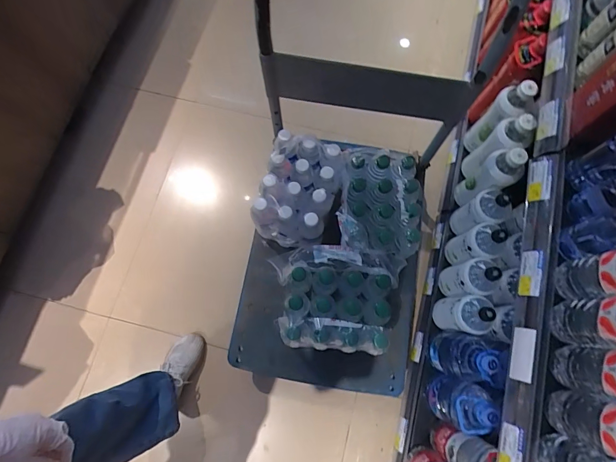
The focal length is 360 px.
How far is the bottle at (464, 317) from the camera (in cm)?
83.1
